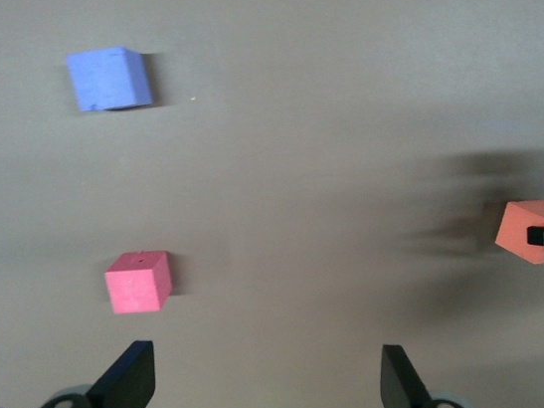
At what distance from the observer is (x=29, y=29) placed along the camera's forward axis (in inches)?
18.32

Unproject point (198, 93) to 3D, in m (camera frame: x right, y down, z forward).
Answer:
(-0.089, -0.135, 0.481)

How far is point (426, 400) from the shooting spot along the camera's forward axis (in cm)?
10.9

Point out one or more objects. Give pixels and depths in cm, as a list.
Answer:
- purple-blue cube (110,78): 42.1 cm
- pinkish-red cube (138,282): 48.4 cm
- orange block (517,226): 45.8 cm

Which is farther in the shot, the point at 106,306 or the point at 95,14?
the point at 106,306

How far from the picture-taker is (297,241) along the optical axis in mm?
530

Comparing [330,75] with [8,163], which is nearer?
[330,75]

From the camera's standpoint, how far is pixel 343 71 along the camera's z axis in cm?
47.1

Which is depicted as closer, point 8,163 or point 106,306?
point 8,163

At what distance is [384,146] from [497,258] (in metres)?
0.24

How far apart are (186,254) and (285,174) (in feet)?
0.58

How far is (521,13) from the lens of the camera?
0.45 metres

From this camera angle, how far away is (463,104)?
478mm

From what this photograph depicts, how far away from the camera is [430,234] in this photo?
0.52m

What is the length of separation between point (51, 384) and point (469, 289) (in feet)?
2.14

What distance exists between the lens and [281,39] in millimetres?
462

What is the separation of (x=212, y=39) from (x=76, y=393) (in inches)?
16.89

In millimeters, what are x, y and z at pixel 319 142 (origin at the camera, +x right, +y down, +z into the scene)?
(61, -78, 494)
